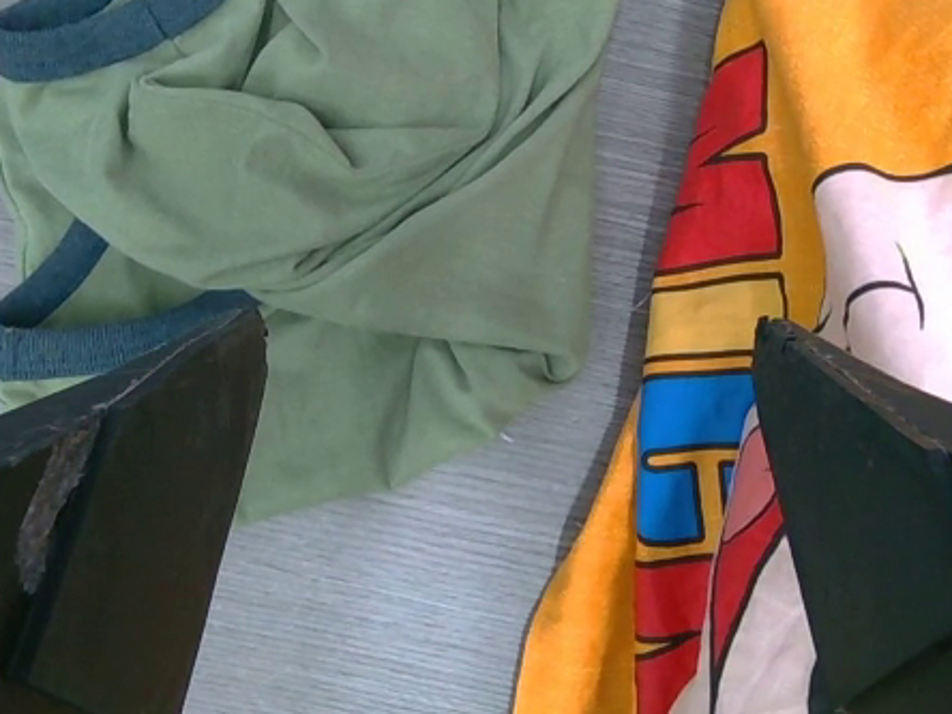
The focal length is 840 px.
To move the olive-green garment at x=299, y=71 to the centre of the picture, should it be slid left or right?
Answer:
right
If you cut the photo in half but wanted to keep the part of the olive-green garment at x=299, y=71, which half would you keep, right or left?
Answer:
left
